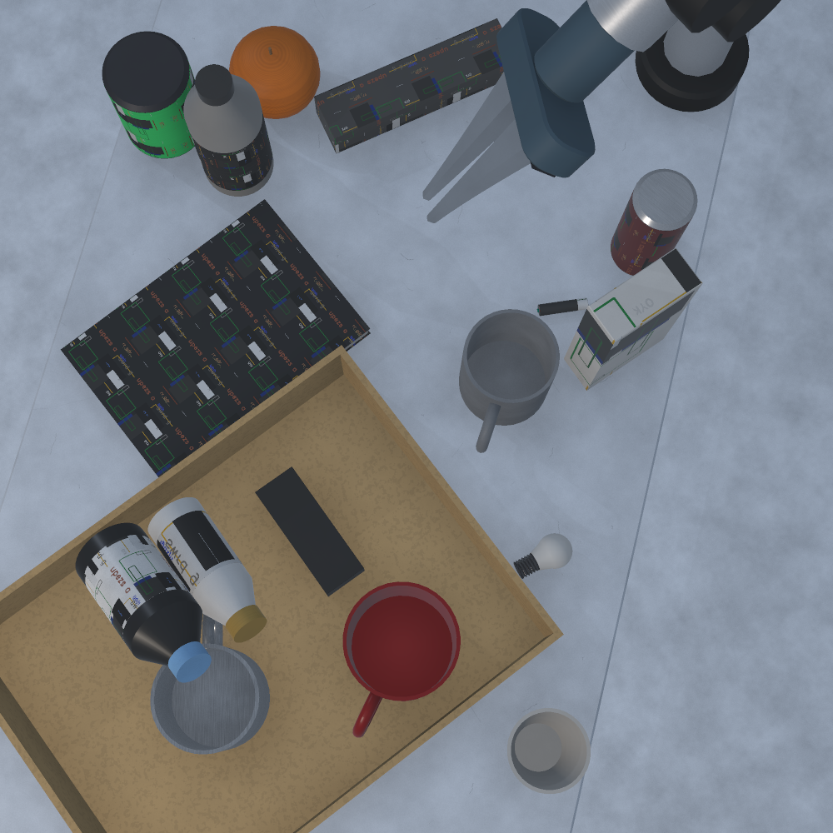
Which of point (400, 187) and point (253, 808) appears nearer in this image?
point (253, 808)

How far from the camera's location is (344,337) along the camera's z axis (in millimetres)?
1234

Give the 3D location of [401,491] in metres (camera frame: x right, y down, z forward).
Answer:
(-0.013, 0.065, 1.221)

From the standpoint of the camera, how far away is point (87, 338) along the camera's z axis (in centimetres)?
123.2

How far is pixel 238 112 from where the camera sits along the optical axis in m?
1.14

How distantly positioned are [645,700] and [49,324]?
0.94 metres

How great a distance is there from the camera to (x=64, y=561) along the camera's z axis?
115.4 centimetres

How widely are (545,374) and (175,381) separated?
0.32 meters

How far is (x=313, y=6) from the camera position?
1.31 meters

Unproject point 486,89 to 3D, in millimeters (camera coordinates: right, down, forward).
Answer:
(65, -303, 1300)

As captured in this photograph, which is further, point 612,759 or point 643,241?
point 612,759

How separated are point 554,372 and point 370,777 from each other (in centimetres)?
35.6

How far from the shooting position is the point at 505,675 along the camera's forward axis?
1119mm

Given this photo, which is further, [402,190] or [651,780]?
[651,780]

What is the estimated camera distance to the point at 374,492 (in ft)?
4.00

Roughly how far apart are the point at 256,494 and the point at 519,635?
258 millimetres

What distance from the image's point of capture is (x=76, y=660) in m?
1.19
